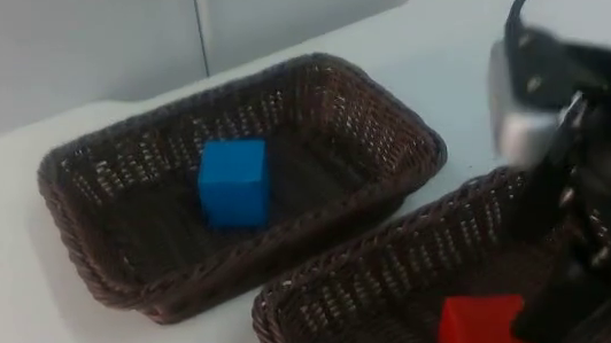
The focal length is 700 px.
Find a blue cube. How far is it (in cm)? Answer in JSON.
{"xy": [232, 173], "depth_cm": 54.2}
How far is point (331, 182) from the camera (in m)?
0.608
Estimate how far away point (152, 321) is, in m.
0.534
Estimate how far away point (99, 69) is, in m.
0.730
